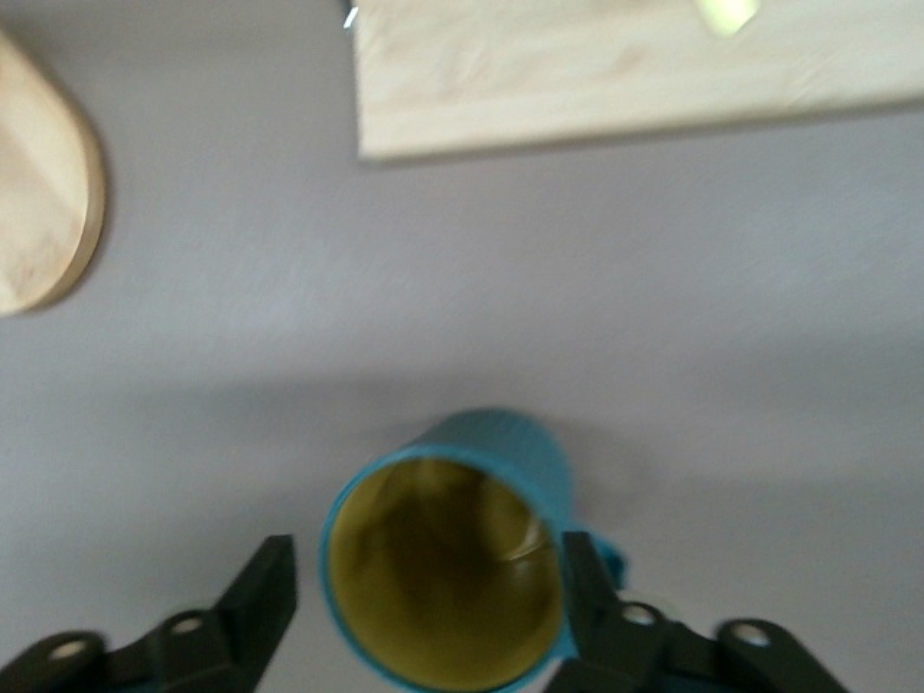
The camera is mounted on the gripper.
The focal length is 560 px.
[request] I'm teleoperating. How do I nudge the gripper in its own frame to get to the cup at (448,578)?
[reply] The hand-frame displacement from the fingertips to the cup at (448,578) is 0 cm right, 4 cm down and 6 cm forward.
